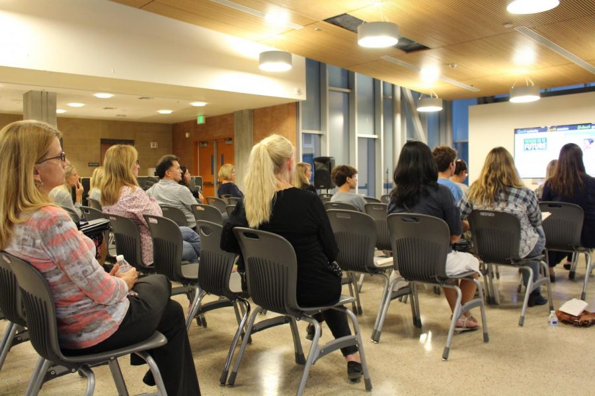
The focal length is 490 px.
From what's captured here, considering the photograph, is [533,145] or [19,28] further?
[533,145]

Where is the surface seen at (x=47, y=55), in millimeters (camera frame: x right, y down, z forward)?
(-3271, -1871, 6426)

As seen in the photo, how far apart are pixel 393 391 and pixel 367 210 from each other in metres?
2.28

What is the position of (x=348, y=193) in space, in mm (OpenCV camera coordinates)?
(488, -41, 4742)

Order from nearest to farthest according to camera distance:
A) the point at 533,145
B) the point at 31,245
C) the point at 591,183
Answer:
the point at 31,245
the point at 591,183
the point at 533,145

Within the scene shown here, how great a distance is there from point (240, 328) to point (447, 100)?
12577 mm

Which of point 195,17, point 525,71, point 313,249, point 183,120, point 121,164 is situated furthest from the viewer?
point 183,120

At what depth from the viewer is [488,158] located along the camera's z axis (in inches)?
152

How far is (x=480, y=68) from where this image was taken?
9266 millimetres

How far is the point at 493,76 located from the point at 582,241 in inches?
242

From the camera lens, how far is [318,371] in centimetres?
287

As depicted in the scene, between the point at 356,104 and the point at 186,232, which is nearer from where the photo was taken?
the point at 186,232

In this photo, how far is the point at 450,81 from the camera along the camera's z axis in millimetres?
10516

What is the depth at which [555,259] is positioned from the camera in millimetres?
5129

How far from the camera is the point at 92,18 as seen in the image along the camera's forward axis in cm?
681

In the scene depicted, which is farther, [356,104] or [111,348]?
[356,104]

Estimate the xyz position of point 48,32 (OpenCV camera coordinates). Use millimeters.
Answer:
(-3251, -2163, 6422)

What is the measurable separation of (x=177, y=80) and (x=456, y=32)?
4.28 metres

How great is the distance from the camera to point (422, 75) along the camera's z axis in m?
10.0

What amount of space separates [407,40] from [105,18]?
14.7 feet

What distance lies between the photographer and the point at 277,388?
264 centimetres

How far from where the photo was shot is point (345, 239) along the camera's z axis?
3.60 meters

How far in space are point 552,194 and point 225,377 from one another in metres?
3.74
